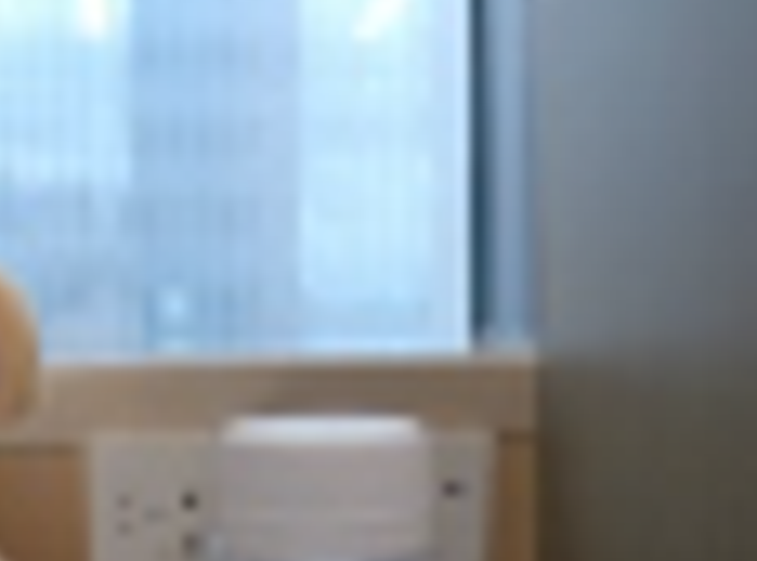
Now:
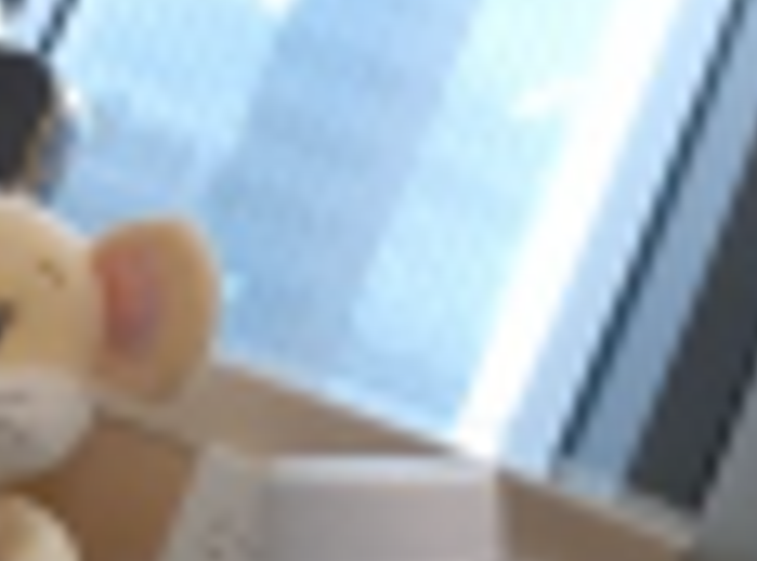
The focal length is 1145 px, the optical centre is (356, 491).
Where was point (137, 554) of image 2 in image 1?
[65, 552]
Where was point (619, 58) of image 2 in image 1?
out of view
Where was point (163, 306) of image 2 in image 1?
out of view
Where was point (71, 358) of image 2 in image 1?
out of view
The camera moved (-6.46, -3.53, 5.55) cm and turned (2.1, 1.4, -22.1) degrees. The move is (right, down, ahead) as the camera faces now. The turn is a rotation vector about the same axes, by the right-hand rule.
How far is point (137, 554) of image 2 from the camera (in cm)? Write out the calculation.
In image 1: (65, 552)
Lens distortion: small
Corrected for the turn = (65, 552) rotated by (-2.1, -1.4, 22.1) degrees = (26, 473)
Parallax in x = 26 - 137 = -111 px
Pixels from centre = 26 - 356 = -330 px
Depth = (focal length · move right - pixels from centre · move ahead) / parallax = (1145 · (-6.46) - (-330) · 5.55) / (-111) = (-7396.7 - (-1831.5)) / (-111) = -5565.2 / (-111) = 50.1 cm
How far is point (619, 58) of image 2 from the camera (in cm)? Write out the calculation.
In image 1: out of view, so can't triangulate
Estimated depth ≈ 118.0 cm
